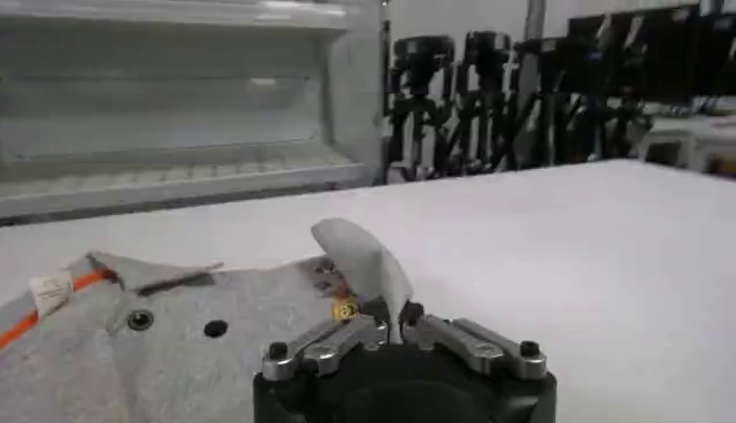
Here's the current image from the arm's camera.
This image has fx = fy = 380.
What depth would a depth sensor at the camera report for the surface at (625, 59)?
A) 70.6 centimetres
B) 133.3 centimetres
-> B) 133.3 centimetres
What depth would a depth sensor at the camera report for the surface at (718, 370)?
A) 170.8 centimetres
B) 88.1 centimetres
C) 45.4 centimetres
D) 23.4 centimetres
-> D) 23.4 centimetres
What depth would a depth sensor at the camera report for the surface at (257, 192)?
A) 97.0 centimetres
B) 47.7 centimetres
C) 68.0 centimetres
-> A) 97.0 centimetres
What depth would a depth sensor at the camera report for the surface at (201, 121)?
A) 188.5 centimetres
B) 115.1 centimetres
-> B) 115.1 centimetres
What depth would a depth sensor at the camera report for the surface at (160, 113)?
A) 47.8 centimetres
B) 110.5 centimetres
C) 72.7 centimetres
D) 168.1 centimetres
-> B) 110.5 centimetres
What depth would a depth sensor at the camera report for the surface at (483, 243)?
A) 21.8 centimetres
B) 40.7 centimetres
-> B) 40.7 centimetres
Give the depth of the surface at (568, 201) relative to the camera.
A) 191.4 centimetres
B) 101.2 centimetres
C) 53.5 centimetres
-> C) 53.5 centimetres
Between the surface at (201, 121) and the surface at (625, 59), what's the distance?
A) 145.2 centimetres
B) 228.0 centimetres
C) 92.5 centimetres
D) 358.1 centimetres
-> A) 145.2 centimetres
